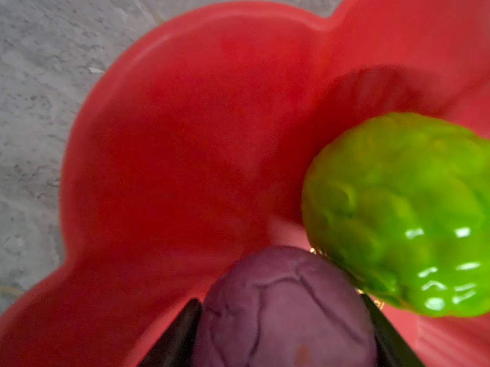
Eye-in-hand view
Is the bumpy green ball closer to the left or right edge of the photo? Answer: Right
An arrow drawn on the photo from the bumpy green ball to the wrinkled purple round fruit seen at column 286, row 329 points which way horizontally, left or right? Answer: Left
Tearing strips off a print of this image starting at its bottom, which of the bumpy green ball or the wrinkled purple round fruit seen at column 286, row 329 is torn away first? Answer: The wrinkled purple round fruit
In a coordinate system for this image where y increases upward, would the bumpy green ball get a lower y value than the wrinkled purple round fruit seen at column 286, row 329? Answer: No
